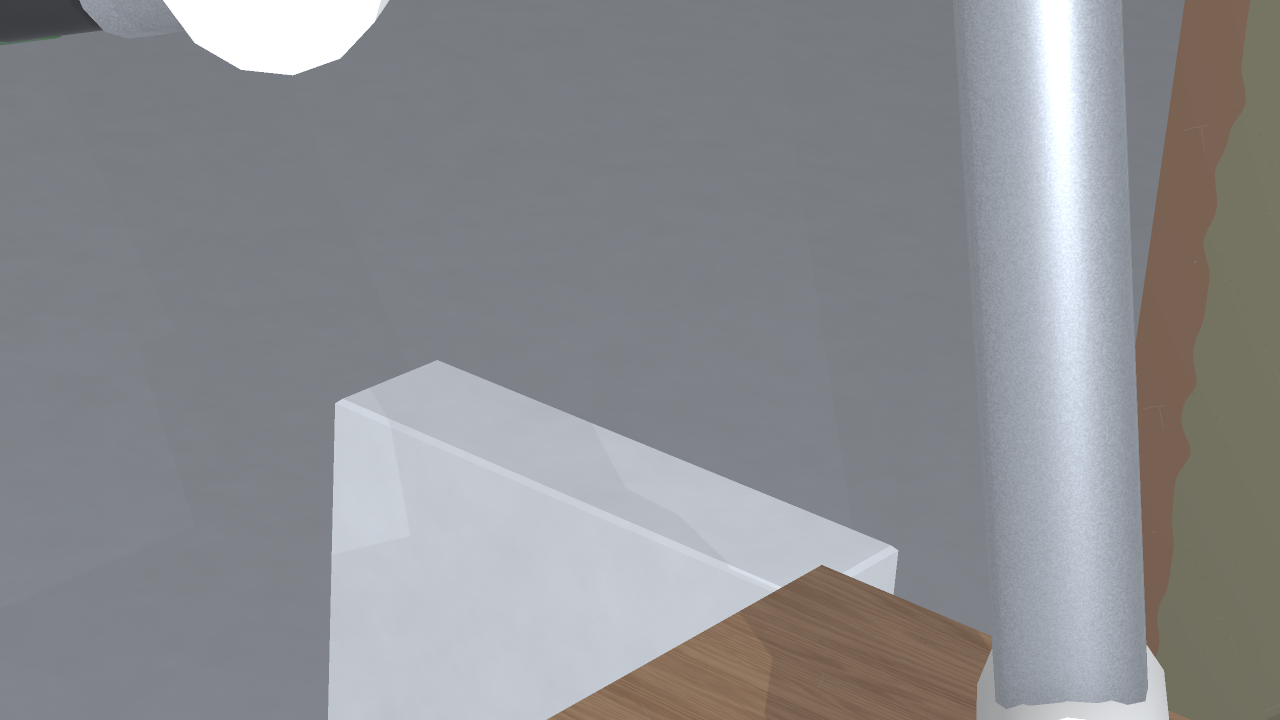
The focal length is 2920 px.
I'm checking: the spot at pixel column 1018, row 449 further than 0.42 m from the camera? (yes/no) yes
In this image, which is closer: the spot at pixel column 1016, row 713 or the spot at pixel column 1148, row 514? the spot at pixel column 1016, row 713
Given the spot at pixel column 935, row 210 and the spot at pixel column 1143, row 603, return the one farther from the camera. the spot at pixel column 935, row 210
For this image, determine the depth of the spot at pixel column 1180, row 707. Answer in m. about 1.70 m
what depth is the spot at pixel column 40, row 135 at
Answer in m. about 4.05 m
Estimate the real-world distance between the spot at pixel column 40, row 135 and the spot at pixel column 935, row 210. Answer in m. about 1.24 m
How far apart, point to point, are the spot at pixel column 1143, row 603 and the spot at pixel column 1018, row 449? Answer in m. about 0.09 m
